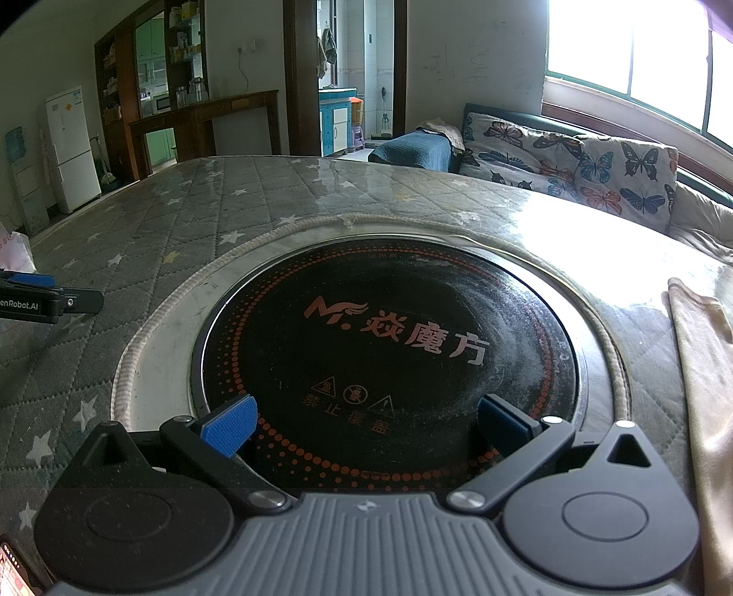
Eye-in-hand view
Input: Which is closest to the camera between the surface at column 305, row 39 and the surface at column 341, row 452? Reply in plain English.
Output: Looking at the surface at column 305, row 39 and the surface at column 341, row 452, the camera sits closer to the surface at column 341, row 452.
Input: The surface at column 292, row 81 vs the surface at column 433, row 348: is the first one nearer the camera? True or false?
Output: false
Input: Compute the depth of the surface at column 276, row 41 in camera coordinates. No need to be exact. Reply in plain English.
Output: The camera sees the surface at column 276, row 41 at a depth of 171 centimeters.
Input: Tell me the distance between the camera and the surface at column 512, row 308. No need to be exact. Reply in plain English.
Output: Along the camera's viewing axis, the surface at column 512, row 308 is 22 centimeters out.
